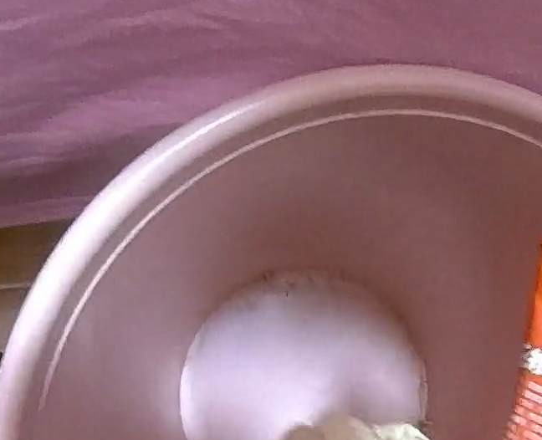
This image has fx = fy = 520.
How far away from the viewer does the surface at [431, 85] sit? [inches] The surface at [431, 85] sits about 5.0 inches away.
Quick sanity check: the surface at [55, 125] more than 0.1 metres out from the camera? yes
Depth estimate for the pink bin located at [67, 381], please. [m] Maybe 0.131 metres.
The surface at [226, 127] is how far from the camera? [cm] Around 12.7 centimetres.
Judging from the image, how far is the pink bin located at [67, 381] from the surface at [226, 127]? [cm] Close to 8.0 centimetres.
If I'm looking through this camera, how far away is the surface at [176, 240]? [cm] Maybe 15.8 centimetres.
